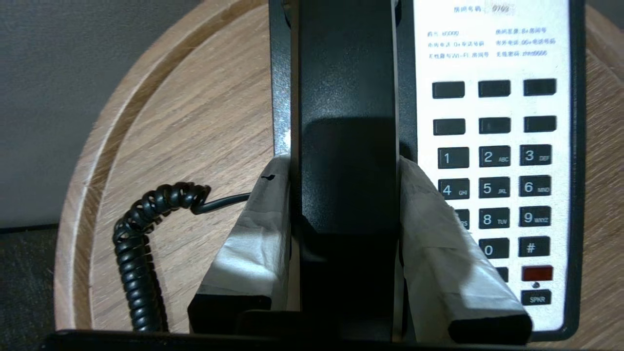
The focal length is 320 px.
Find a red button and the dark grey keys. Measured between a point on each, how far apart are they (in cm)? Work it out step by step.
Red button: at (537, 272), depth ≈ 15.3 cm
Dark grey keys: at (494, 187), depth ≈ 14.9 cm
Offset across the image ≈ 4.8 cm
Depth offset = 15.3 - 14.9 = 0.4 cm
Straight-line distance = √(offset across the image² + depth offset²) = √(4.8² + 0.4²) = 4.8 cm
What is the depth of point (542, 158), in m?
0.148
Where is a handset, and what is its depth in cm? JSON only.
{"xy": [346, 97], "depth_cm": 9.6}
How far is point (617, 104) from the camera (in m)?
0.194
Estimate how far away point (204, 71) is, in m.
0.197
